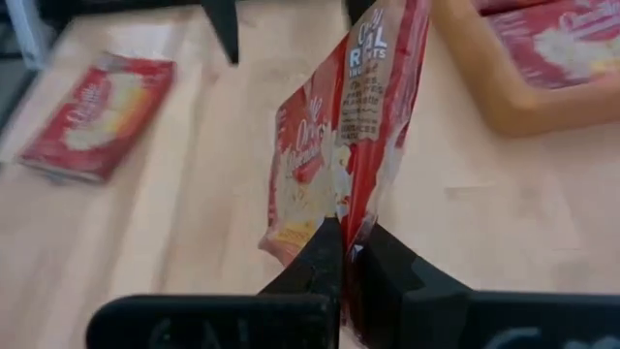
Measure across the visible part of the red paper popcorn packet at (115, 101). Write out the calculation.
Actual size ≈ 15.6 cm
Opposite edges: (58, 173), (148, 60)
Apparent size = sqrt((148 - 58)^2 + (173 - 60)^2) = 144 px
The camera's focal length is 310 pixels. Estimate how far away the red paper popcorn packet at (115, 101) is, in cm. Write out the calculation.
Distance from the camera = focal length * actual size / apparent size = 310 * 15.6 / 144 = 33.6 cm
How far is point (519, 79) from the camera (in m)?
0.24
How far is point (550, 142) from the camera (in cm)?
27.6
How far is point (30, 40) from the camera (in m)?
0.39
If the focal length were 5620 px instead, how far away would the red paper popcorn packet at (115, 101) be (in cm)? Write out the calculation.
Distance from the camera = focal length * actual size / apparent size = 5620 * 15.6 / 144 = 608.8 cm
